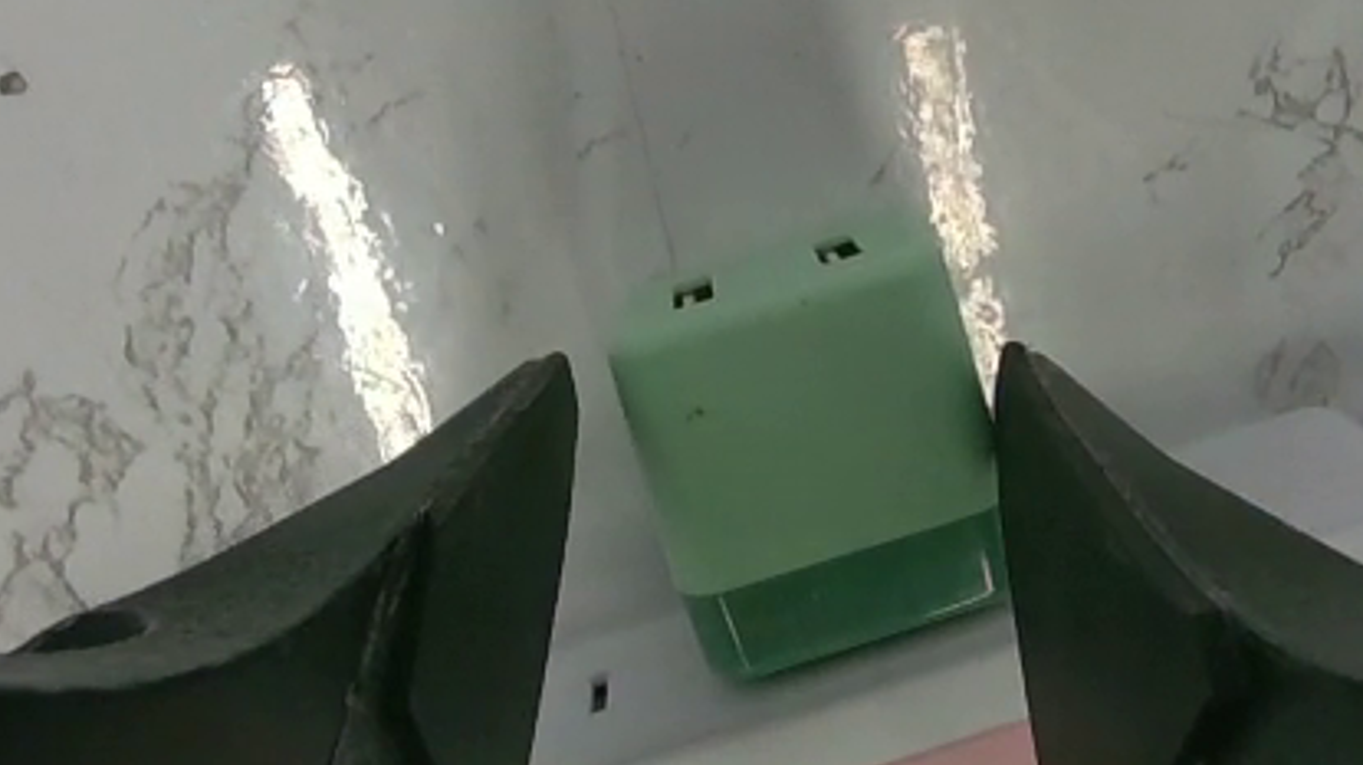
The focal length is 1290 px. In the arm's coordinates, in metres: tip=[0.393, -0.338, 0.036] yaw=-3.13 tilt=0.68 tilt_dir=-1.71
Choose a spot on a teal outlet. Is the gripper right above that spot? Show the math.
Teal outlet: at (799, 385)
Where the gripper would land: (779, 388)
Gap right in the image ≈ 0.002 m
Gap up in the image ≈ 0.003 m
Image right, in the arm's axes = (cos(yaw), sin(yaw)) = (cos(-3.13), sin(-3.13)) = (-1.000, -0.012)
Image up, in the arm's axes = (-sin(yaw), cos(yaw)) = (0.012, -1.000)
Move = gap right × image right + gap up × image up = 0.002 × (-1.000, -0.012) + 0.003 × (0.012, -1.000) = (-0.002, -0.003) m
New position = tip + move = (0.393, -0.338) + (-0.002, -0.003) = (0.391, -0.341) m
Length of the move = √((-0.002)² + (-0.003)²) = 0.004 m
Lined up (within 0.02 m)? 0.004 < 0.02, so yes
